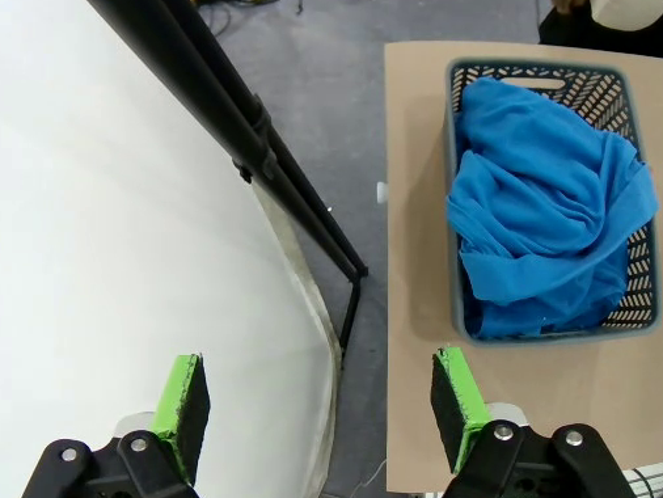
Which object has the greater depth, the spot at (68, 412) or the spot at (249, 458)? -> The spot at (249, 458).
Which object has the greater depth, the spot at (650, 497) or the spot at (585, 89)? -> The spot at (650, 497).
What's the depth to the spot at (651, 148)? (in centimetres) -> 55.3 centimetres.
